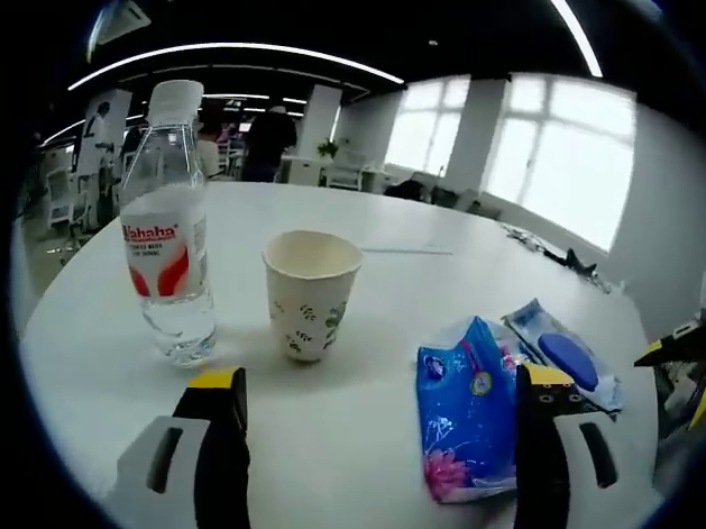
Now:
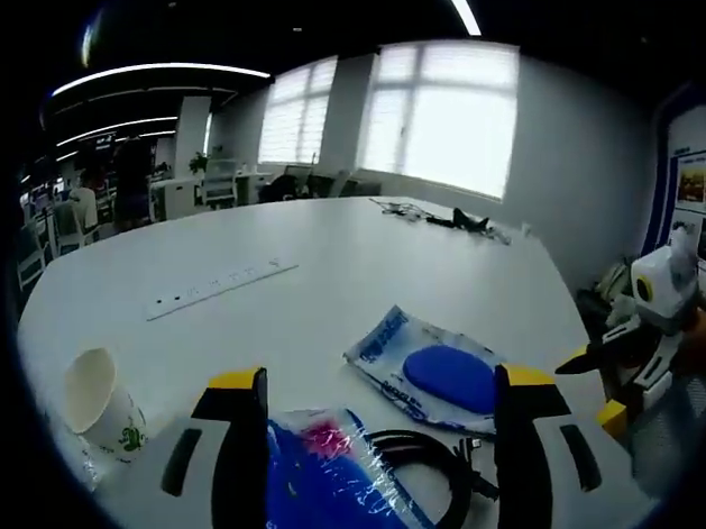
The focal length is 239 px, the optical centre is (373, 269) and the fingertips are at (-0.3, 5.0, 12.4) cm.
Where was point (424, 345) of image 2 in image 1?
[553, 331]
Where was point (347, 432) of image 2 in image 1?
[516, 358]
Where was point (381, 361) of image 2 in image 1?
[525, 330]
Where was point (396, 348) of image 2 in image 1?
[535, 326]
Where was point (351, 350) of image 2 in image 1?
[510, 315]
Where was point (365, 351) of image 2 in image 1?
[517, 320]
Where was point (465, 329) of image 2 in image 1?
[575, 336]
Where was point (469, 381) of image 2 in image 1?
[580, 364]
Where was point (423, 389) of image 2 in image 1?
[551, 357]
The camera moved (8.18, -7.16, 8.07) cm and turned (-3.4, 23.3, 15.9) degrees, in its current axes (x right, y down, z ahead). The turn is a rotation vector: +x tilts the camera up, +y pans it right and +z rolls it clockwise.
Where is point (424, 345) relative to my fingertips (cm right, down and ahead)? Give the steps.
In image 1: (553, 331)
Lens distortion: noticeable, but triangulation still works here
Without the rotation = (553, 331) rotated by (3.4, -23.3, -15.9) degrees = (437, 276)
Shift in y = 276 - 345 = -69 px
Pixels from centre = 276 - 269 = 7 px
Depth = (focal length * move down - pixels from centre * move ahead) / shift = (239 * (-7.16) - 7 * 8.07) / (-69) = (-1711.24 - 56.49) / (-69) = -1767.73 / (-69) = 25.6 cm
Right of the camera: about 5.8 cm
Down from the camera: about 8.6 cm
Offset = (right, down, depth) - fingertips = (5.8, 8.6, 25.6) - (-0.3, 5.0, 12.4) = (6.1, 3.6, 13.2) cm
Between the fingers? no
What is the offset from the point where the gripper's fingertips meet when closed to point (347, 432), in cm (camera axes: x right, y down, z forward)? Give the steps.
In image 1: (516, 358)
Lens distortion: too large to triangulate
Depth: about 13.5 cm
Right of the camera: about -1.8 cm
Down from the camera: about 11.2 cm
Offset = (right, down, depth) - fingertips = (-1.8, 11.2, 13.5) - (-0.3, 5.0, 12.4) = (-1.5, 6.2, 1.1) cm
Between the fingers? no
